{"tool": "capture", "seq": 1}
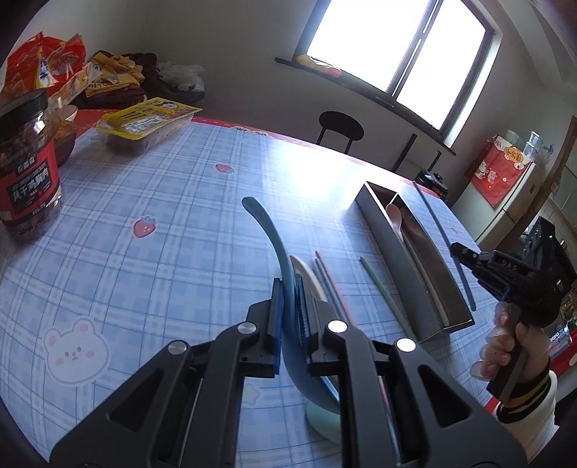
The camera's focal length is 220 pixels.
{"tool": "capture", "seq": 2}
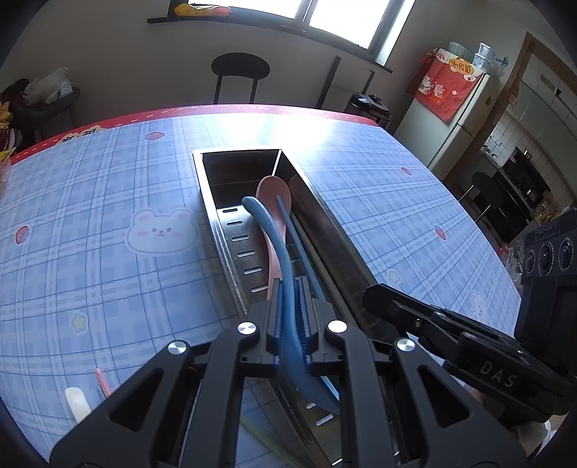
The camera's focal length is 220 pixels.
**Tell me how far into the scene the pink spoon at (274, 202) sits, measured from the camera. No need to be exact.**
Its depth is about 20 centimetres.

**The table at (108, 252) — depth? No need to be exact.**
Looks like 14 centimetres.

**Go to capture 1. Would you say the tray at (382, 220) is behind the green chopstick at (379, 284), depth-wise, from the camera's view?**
Yes.

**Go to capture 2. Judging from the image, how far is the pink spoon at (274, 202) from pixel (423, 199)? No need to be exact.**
approx 29 centimetres

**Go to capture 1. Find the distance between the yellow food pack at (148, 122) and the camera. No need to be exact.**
It's roughly 27 centimetres from the lens.

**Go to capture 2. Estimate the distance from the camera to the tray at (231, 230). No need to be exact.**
About 19 centimetres.

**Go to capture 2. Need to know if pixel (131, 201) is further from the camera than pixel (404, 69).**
No.

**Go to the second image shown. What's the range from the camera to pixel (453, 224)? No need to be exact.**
It's roughly 33 centimetres from the lens.

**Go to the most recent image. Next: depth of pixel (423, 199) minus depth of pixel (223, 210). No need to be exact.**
Something like 14 centimetres.

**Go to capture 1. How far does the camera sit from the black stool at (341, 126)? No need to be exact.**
103 centimetres or so.

